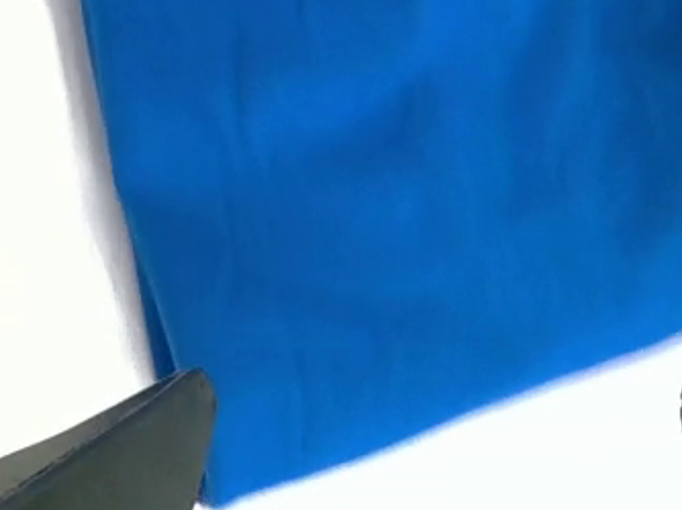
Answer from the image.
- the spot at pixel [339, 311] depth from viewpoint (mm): 249
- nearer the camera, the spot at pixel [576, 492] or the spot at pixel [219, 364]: spot at pixel [219, 364]
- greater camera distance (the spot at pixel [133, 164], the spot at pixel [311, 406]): spot at pixel [311, 406]
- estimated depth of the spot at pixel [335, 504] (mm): 292
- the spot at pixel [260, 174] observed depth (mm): 222
